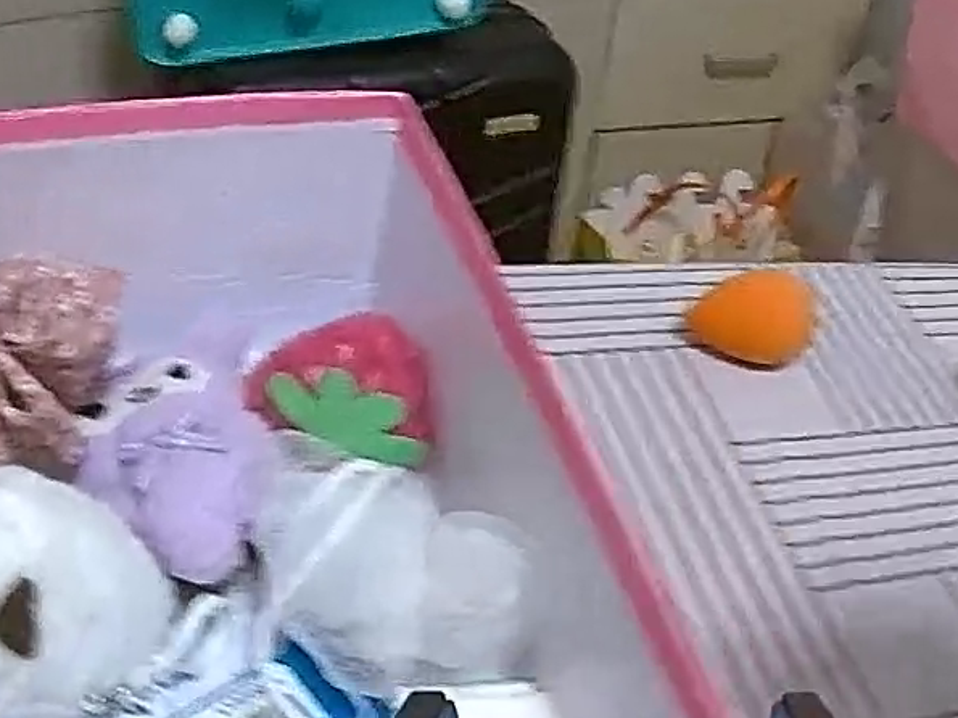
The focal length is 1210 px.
Which side of the orange soft toy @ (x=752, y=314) do I nudge, left or right, so it ends up farther from the middle of the image? Answer: Left.
If the orange soft toy were knocked straight sideways toward the farther of the photo's left and right edges, which edge would it head for, left or right? Answer: Left.
Sorting the image centre and the pink box @ (x=287, y=213) by x ascending, which comes first, the centre or the object? Answer: The object.
